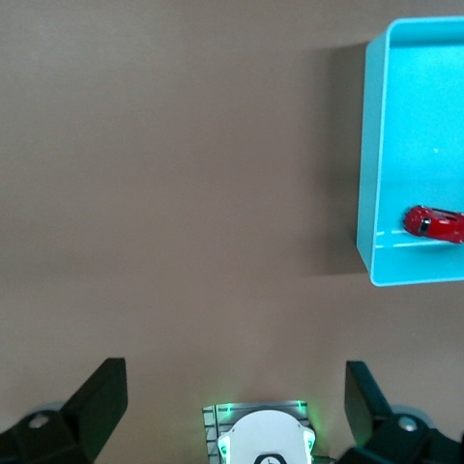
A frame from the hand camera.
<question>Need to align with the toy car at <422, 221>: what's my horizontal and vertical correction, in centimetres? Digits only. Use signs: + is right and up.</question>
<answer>24.3, 3.3</answer>
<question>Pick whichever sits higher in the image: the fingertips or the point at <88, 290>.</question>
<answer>the point at <88, 290></answer>
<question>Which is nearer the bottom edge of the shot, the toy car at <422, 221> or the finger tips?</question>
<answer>the finger tips</answer>
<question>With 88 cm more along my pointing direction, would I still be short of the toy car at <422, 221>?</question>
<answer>no</answer>
